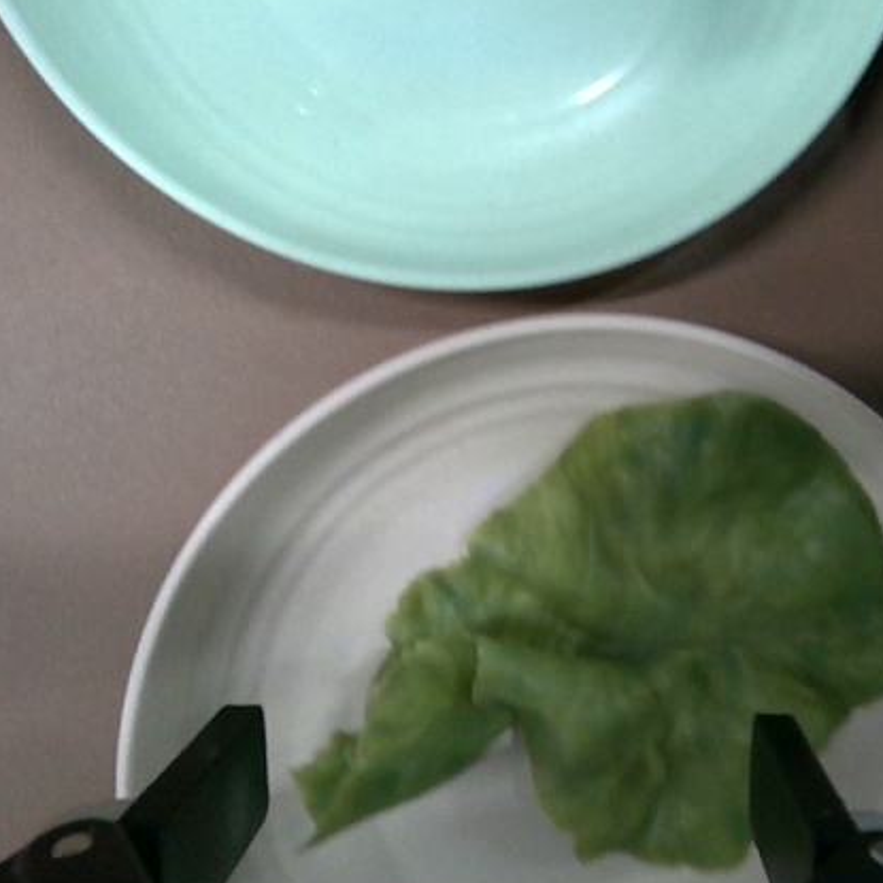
Suppose the planner mirrors the frame horizontally. Which side, right or left, holds the wrinkled green lettuce?
=> Left
Swinging the camera right or left: which one points it more at the wrinkled green lettuce?
=> Right
